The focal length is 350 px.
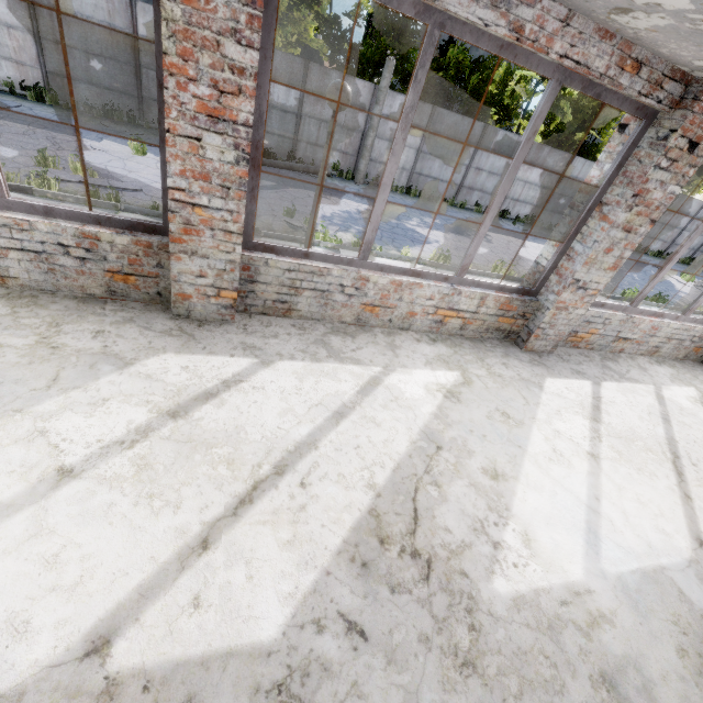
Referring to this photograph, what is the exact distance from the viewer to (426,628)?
6.61 ft

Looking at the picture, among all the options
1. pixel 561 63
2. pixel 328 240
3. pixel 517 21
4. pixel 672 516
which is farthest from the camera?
pixel 328 240

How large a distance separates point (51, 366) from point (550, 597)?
13.0ft

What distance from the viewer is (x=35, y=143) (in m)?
9.44

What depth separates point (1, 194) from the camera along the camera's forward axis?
2.87 meters

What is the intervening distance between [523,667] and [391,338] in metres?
3.08

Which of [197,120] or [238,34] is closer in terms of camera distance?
[238,34]

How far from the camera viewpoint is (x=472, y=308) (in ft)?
15.0

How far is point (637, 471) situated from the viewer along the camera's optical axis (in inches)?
143

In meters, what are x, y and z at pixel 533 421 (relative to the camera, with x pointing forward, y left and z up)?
(3.81, -1.97, -0.76)

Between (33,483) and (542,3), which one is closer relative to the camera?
(33,483)

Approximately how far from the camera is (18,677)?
147 centimetres

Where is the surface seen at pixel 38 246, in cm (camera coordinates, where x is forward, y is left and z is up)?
(306, 272, 91)

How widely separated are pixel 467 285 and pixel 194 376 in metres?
3.34

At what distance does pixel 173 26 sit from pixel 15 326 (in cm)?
257

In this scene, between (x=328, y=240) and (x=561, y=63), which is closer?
(x=561, y=63)

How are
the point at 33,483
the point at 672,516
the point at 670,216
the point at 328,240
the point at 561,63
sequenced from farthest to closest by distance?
the point at 670,216
the point at 328,240
the point at 672,516
the point at 561,63
the point at 33,483

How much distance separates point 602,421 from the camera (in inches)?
165

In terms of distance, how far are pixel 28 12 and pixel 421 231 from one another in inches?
593

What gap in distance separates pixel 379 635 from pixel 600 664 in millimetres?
1396

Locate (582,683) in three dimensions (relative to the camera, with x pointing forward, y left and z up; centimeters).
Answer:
(201, -132, -190)

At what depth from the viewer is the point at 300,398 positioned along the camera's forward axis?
315cm

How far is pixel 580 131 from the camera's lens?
2281cm
